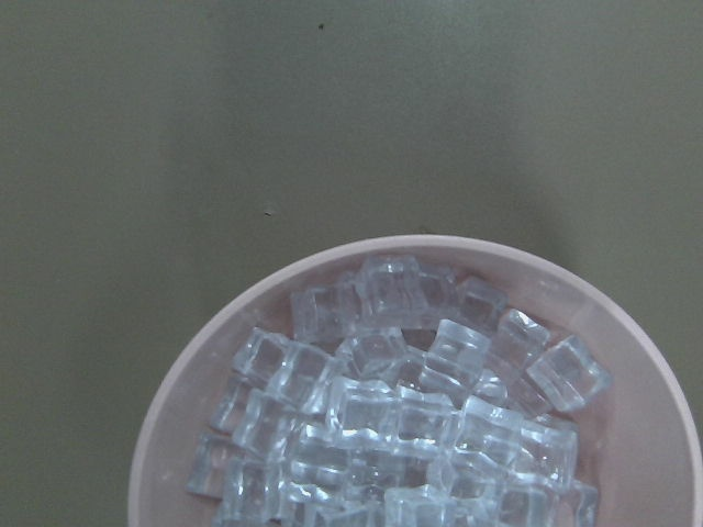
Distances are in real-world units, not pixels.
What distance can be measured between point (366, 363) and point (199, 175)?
0.130 meters

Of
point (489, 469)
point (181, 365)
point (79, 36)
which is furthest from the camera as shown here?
point (79, 36)

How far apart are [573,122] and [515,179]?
4.1 centimetres

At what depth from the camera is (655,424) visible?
18.6 centimetres

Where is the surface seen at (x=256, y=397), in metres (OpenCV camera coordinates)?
(-0.041, 0.057, 0.214)

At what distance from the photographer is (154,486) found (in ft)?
0.598

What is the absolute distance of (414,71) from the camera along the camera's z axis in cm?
25.5

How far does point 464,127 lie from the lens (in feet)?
0.846

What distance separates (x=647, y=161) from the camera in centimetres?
26.1

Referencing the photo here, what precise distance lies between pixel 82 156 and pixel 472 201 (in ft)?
0.655

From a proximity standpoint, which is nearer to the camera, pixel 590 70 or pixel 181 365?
pixel 181 365

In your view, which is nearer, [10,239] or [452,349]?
[452,349]

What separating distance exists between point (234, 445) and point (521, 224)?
0.575 ft

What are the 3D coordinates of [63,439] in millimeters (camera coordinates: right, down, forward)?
(-156, 96, 272)

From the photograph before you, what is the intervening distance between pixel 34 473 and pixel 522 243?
0.949 ft

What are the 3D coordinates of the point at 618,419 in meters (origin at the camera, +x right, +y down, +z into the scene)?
(0.109, 0.065, 0.207)

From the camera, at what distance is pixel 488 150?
259 millimetres

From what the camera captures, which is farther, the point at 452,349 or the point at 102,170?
the point at 102,170

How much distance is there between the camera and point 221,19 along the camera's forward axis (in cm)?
25.1

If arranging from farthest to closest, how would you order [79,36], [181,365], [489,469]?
[79,36] → [489,469] → [181,365]

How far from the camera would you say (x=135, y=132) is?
256 millimetres

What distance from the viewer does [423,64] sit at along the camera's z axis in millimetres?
254

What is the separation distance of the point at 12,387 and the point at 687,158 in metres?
0.373
